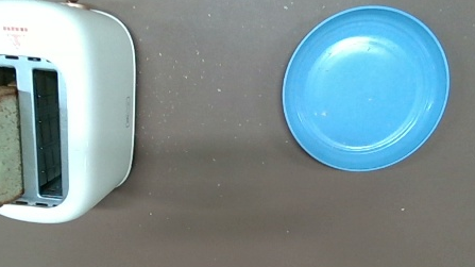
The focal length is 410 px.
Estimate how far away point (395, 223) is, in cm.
57.2
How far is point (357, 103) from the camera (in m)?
0.520
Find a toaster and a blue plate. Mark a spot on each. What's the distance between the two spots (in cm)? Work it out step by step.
Toaster: at (68, 53), depth ≈ 37.9 cm
Blue plate: at (366, 90), depth ≈ 51.5 cm
Offset in the image plane ≈ 32.3 cm
Depth offset = 51.5 − 37.9 = 13.6 cm
Straight-line distance = √(offset in the image plane² + depth offset²) = √(32.3² + 13.6²) = 35.0 cm
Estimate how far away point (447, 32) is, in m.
0.495
